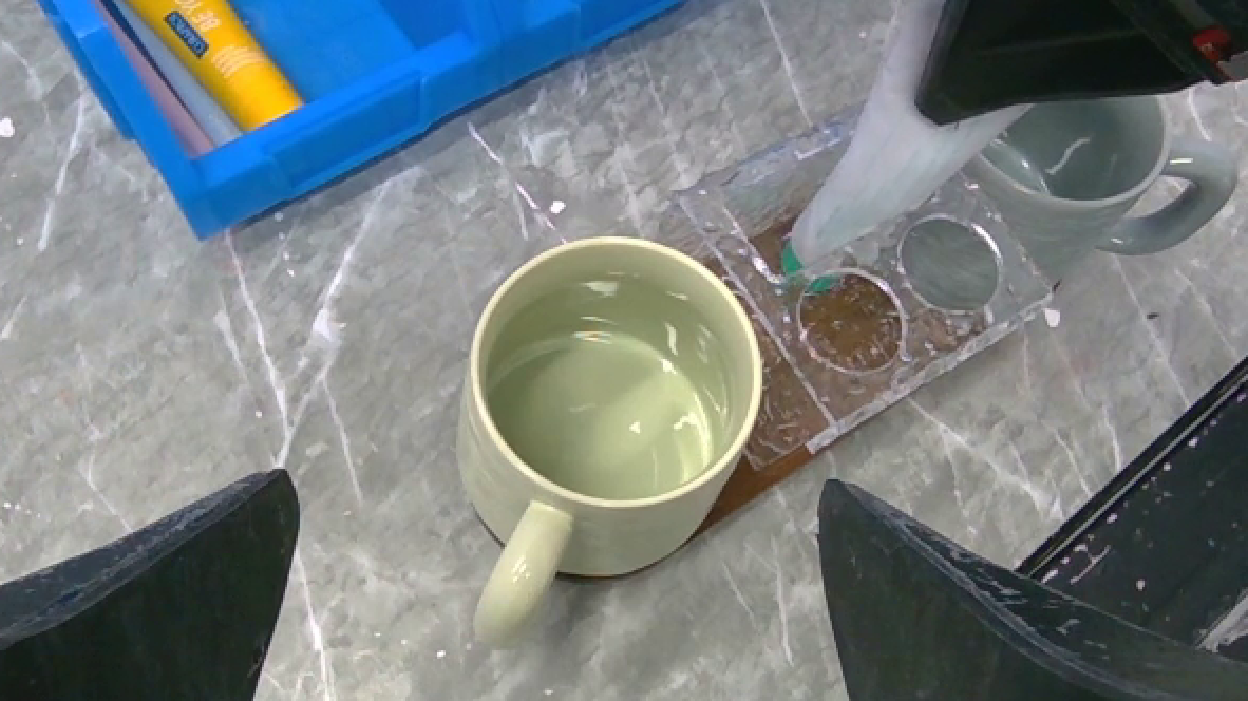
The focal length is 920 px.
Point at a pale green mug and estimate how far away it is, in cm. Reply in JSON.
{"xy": [615, 353], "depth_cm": 35.4}
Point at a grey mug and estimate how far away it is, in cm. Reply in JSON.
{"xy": [1069, 167], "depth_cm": 39.2}
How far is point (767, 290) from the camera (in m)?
0.305
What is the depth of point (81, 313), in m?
0.390
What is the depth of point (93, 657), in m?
0.090
